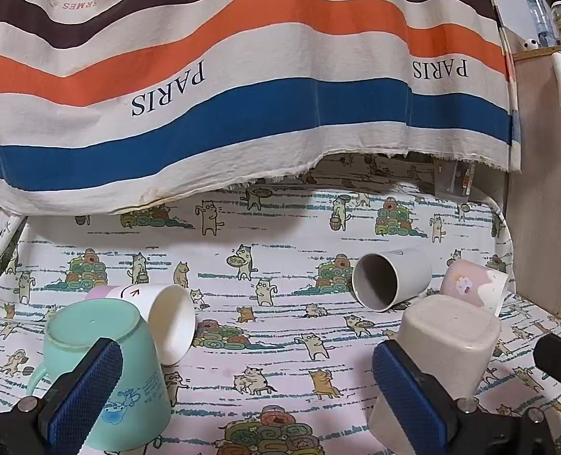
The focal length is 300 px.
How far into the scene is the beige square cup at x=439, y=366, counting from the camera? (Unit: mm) 139
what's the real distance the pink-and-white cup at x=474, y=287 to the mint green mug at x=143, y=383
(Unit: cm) 38.5
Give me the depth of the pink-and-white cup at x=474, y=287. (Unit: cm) 32.5
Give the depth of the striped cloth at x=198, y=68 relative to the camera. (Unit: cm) 32.2
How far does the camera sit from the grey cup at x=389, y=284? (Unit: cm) 42.3
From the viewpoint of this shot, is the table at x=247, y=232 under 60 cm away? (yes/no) yes
